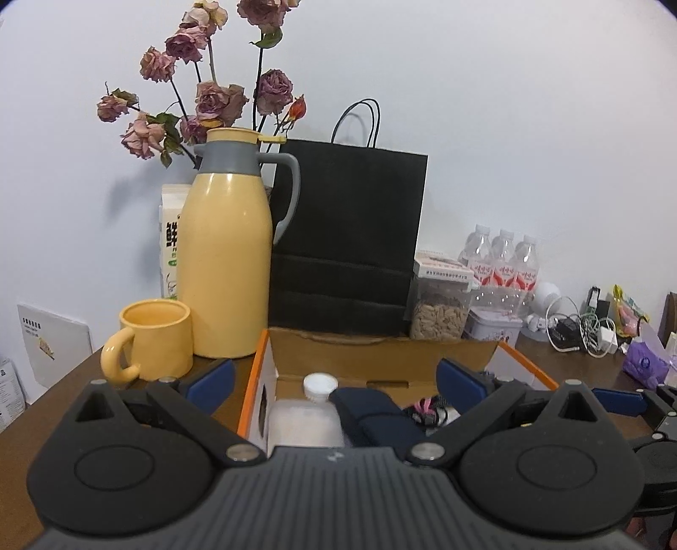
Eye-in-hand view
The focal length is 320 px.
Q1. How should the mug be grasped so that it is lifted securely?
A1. The mug should be grasped firmly by its handle and kept upright in case it contains liquid.

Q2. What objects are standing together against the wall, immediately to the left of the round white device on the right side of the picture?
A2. They are clear plastic bottles with red and white labels.

Q3. Quick one: depth of the black paper bag at 348,236? Round it.
A3. approx. 0.53 m

Q4. distance from camera to the spot at 162,145? Round it.
A4. approx. 0.42 m

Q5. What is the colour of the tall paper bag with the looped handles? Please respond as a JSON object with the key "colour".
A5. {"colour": "black"}

